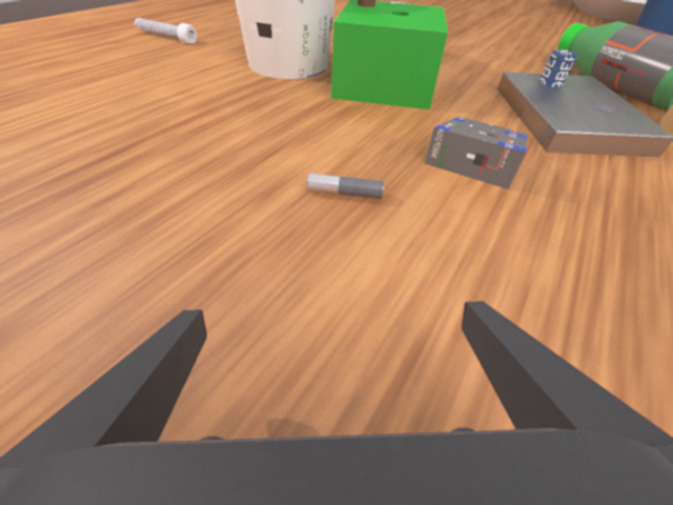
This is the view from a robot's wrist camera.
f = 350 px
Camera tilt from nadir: 44°
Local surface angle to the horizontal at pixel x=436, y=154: 90°
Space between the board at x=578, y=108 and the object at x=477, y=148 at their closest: 3mm
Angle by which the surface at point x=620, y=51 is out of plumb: 23°
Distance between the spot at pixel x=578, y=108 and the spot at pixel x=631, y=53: 111mm
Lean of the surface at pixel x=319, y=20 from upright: 5°
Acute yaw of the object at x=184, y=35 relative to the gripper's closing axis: 28°
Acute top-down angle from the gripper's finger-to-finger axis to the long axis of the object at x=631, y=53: 68°
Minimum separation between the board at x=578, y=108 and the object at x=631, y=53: 22mm
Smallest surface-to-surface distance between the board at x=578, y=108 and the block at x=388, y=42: 65mm
